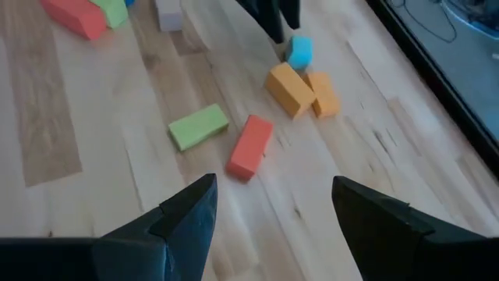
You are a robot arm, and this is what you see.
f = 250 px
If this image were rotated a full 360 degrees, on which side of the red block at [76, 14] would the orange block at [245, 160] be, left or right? right
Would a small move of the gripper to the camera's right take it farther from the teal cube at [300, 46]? no
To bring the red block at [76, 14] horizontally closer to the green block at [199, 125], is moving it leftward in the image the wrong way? yes
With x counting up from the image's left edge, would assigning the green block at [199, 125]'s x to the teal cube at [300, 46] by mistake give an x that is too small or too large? too small
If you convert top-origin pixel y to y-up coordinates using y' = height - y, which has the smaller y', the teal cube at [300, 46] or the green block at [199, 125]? the green block
